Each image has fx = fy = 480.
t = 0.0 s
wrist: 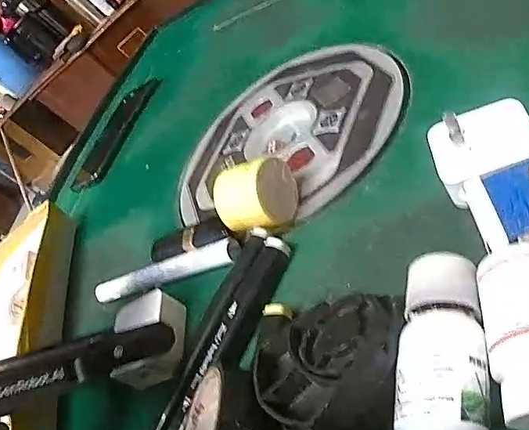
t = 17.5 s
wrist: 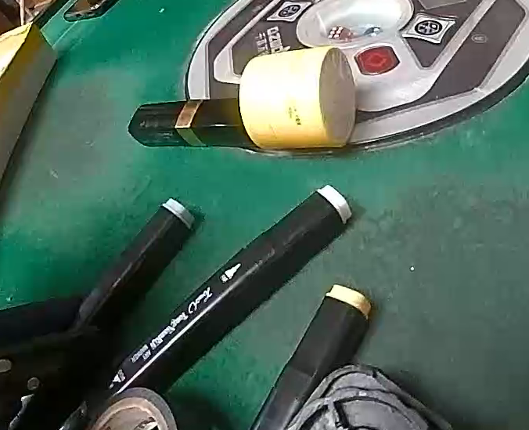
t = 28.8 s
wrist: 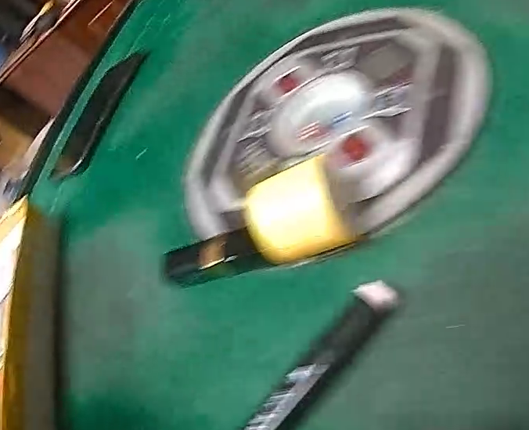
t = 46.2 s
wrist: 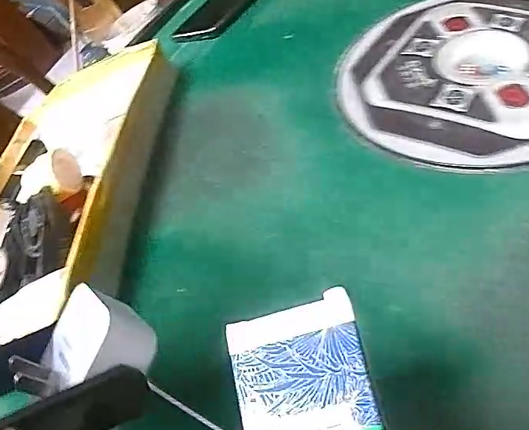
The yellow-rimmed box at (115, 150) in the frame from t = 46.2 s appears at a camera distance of 315mm.
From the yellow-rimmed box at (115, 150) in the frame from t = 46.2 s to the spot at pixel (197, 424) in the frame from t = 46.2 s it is 189mm.
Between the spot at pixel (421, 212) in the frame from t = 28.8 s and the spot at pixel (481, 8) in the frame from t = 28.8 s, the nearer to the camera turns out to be the spot at pixel (421, 212) in the frame from t = 28.8 s.
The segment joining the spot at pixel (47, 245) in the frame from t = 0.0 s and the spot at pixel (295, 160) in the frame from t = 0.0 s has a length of 263mm.
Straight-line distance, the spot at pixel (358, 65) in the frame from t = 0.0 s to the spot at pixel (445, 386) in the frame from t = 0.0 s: 266mm.
